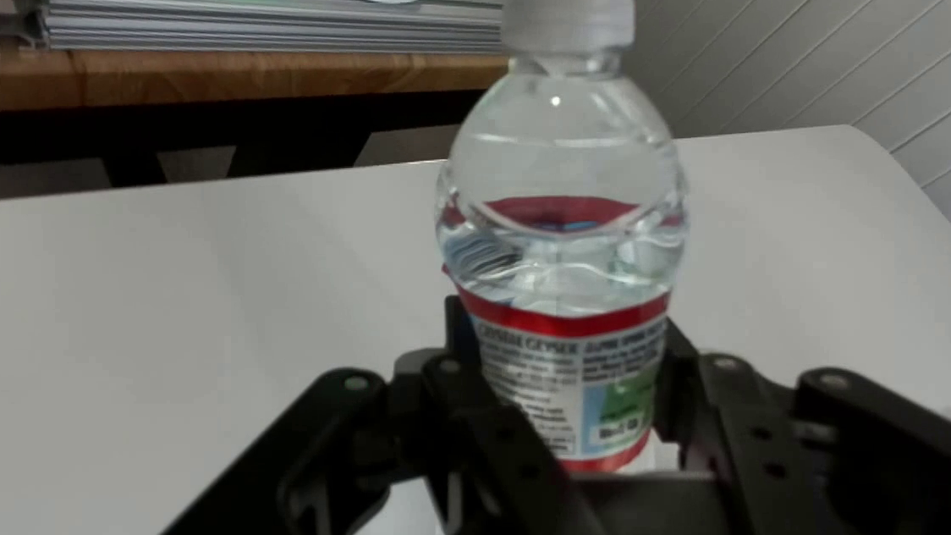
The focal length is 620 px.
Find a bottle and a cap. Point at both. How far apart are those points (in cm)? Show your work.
Bottle: pixel (559, 182), depth ≈ 13.2 cm
Cap: pixel (574, 19), depth ≈ 12.6 cm
Gap in the image plane ≈ 3.3 cm
Depth gap = 13.2 − 12.6 = 0.6 cm
Total distance = √(gap in the image plane² + depth gap²) = √(3.3² + 0.6²) = 3.4 cm
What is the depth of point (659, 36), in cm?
141.1
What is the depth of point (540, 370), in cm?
13.4
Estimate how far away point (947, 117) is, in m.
1.038
